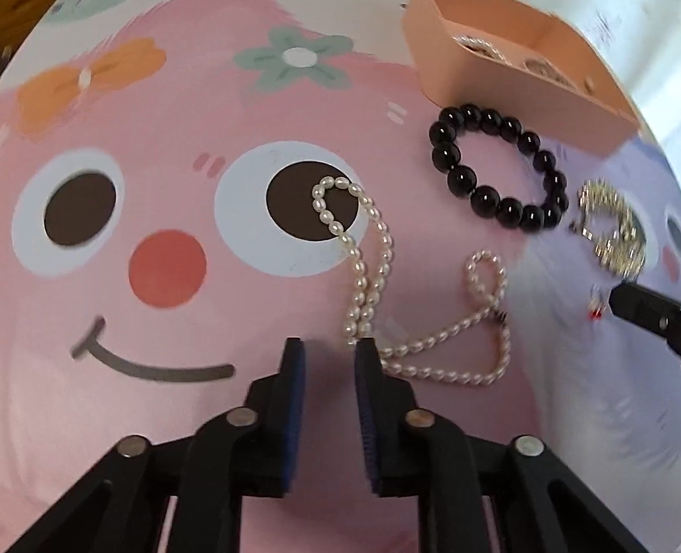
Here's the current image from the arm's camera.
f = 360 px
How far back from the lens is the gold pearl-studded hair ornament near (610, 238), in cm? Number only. 19.2
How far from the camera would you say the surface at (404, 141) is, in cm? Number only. 18.1
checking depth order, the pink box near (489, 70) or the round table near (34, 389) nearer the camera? round table
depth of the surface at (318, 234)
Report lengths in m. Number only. 0.153
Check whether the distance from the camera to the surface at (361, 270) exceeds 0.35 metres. no
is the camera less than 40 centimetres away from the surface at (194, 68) yes
